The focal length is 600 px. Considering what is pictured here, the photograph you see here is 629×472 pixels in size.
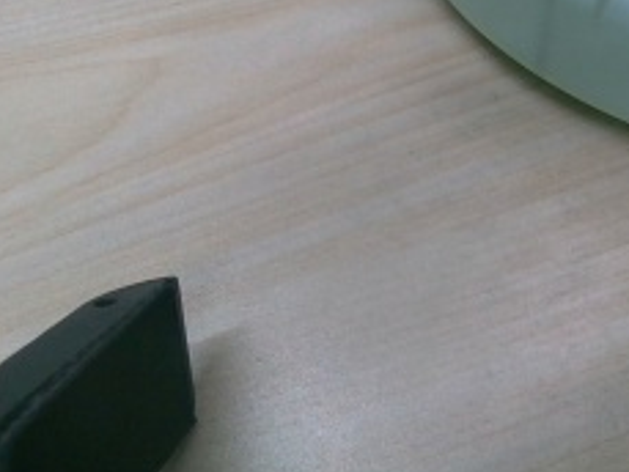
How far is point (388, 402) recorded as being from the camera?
9.7 cm

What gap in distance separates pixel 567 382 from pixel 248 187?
0.232ft

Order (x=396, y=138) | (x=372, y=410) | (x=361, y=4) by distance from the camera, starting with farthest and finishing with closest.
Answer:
(x=361, y=4), (x=396, y=138), (x=372, y=410)

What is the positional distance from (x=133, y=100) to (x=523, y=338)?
0.096 metres

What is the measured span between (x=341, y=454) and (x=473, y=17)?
9.4 centimetres

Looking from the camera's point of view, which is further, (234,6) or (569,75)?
(234,6)

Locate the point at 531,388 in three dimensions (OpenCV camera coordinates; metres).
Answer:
(0.036, 0.026, 0.095)

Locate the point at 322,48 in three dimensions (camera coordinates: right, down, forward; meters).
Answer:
(0.002, -0.043, 0.139)

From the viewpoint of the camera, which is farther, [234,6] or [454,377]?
[234,6]

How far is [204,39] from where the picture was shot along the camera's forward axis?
14.4 cm

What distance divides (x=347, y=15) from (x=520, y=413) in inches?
3.88

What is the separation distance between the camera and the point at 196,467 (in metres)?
0.098

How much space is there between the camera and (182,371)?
0.282 feet

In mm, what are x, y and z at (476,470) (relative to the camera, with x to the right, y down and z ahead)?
(25, 37, 90)

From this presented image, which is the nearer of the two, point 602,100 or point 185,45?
point 602,100

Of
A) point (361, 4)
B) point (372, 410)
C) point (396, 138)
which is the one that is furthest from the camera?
point (361, 4)

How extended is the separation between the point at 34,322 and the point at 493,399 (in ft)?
0.267

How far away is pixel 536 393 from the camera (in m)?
0.094

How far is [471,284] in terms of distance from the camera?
0.105 metres

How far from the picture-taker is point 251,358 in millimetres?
105

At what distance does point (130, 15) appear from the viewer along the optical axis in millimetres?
151

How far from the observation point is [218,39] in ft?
0.472

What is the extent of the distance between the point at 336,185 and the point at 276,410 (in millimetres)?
45
